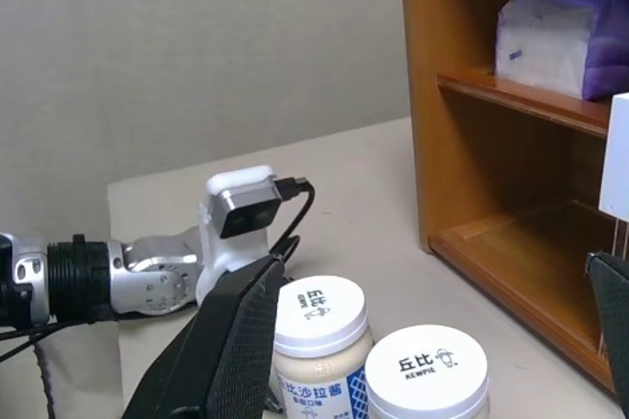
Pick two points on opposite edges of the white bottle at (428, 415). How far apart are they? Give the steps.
Real size ≈ 5.2 cm
Opposite edges: (370, 415), (487, 415)
Size in the image = 487 − 370 = 117 px
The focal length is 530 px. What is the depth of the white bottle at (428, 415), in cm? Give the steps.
Distance from the camera = focal length × real size ÷ size in the image = 530 × 5.2 ÷ 117 = 23.6 cm
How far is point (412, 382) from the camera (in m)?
0.228
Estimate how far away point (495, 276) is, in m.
0.404
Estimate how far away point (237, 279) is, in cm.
9.5
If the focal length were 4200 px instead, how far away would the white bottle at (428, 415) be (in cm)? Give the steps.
Distance from the camera = focal length × real size ÷ size in the image = 4200 × 5.2 ÷ 117 = 186.7 cm
